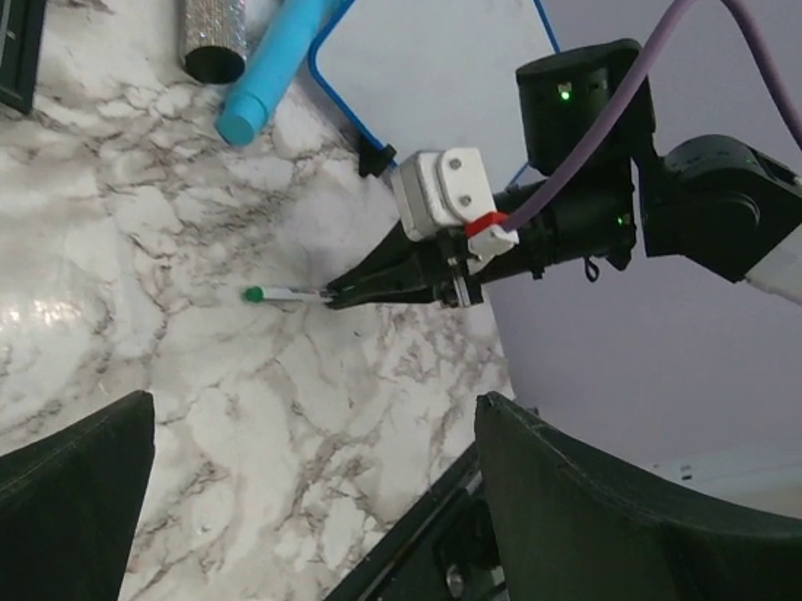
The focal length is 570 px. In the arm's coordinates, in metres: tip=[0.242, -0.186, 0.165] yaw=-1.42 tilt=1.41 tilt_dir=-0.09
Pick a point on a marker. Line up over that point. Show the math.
Marker: at (255, 295)
Where the gripper would land: (11, 463)
Offset right in the image ≈ 0.127 m
Offset up in the image ≈ 0.126 m
Image right, in the arm's axes = (cos(yaw), sin(yaw)) = (cos(-1.42), sin(-1.42)) = (0.150, -0.989)
Image up, in the arm's axes = (-sin(yaw), cos(yaw)) = (0.989, 0.150)
Move = offset right × image right + offset up × image up = 0.127 × (0.150, -0.989) + 0.126 × (0.989, 0.150) = (0.144, -0.107) m
Goal = tip + move = (0.242, -0.186) + (0.144, -0.107) = (0.386, -0.293) m
Distance to move = √(0.144² + (-0.107)²) = 0.179 m
Lined up already (within 0.02 m)? 0.179 ≥ 0.02, so no
